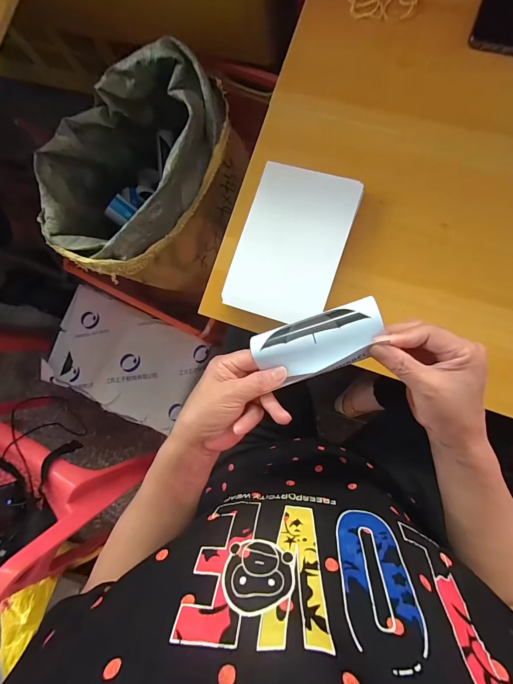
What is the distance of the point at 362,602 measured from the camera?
0.199 m

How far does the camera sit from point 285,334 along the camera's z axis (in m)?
0.290

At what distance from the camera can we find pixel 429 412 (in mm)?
259

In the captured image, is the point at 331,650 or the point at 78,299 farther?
the point at 78,299

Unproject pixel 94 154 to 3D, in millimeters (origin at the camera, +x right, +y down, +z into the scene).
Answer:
(-312, -361, 602)

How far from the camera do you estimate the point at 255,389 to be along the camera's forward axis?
0.289m

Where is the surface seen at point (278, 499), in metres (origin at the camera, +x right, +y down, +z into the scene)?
(0.020, 0.146, 0.289)

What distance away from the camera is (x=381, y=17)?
0.409 metres

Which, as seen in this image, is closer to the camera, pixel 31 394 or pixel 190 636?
pixel 190 636

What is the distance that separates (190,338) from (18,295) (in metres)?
0.708

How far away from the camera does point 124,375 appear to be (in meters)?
0.776

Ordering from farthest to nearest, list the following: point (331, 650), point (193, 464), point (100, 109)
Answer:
point (100, 109)
point (193, 464)
point (331, 650)

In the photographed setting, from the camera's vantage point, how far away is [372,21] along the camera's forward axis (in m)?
0.411

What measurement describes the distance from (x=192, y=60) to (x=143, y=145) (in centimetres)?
25.2

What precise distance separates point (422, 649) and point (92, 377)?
2.699ft

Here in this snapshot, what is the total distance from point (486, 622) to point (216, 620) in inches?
7.08

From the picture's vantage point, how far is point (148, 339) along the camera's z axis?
78.7 centimetres

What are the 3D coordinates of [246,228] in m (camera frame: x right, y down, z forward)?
(-0.012, -0.143, 0.395)

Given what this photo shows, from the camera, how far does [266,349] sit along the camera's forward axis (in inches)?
11.59

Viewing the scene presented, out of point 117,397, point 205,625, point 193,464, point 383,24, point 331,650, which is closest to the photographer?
point 331,650

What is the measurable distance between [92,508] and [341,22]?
939 mm

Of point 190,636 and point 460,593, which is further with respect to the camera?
point 460,593

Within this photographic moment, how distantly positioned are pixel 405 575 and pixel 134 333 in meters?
0.726
